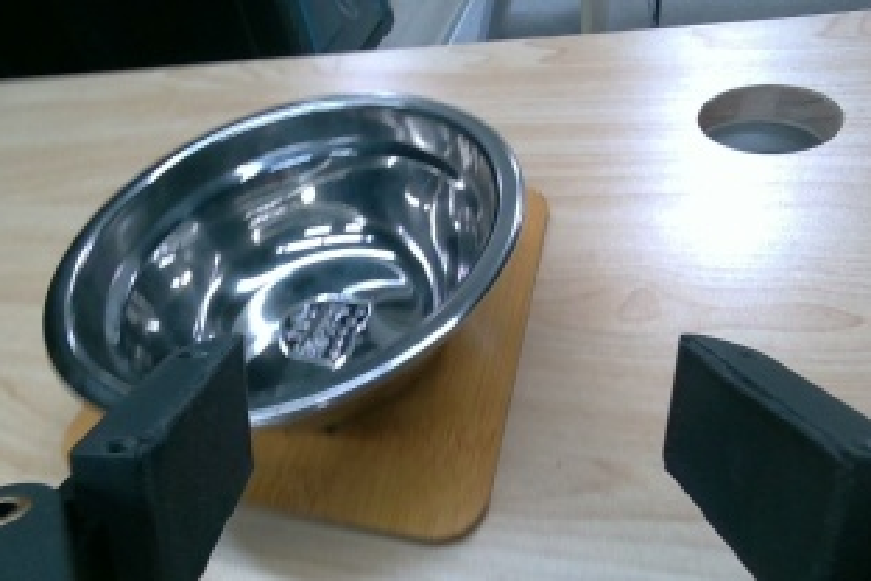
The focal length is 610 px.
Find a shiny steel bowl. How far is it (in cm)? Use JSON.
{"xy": [314, 236], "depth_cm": 21.9}
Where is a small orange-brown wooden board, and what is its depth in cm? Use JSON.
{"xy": [386, 473], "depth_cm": 16.5}
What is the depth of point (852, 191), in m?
0.201
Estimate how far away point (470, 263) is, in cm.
17.8
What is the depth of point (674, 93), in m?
0.260
